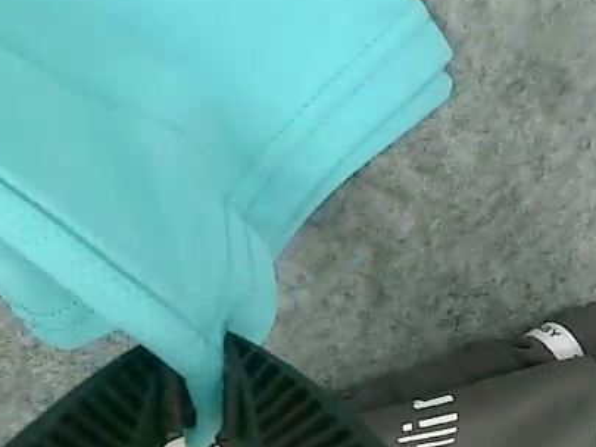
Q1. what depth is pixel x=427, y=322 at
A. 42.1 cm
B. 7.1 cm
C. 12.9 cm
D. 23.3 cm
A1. D. 23.3 cm

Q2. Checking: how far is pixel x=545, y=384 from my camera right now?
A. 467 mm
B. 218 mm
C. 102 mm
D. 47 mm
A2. B. 218 mm

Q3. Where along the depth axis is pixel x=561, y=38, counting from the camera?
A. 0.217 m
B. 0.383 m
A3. A. 0.217 m

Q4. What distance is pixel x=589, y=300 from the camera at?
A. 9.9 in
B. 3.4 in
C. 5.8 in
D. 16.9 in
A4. A. 9.9 in

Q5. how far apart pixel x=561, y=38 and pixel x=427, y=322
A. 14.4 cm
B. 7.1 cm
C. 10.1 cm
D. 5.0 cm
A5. C. 10.1 cm

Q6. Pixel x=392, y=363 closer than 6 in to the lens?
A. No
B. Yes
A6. A. No

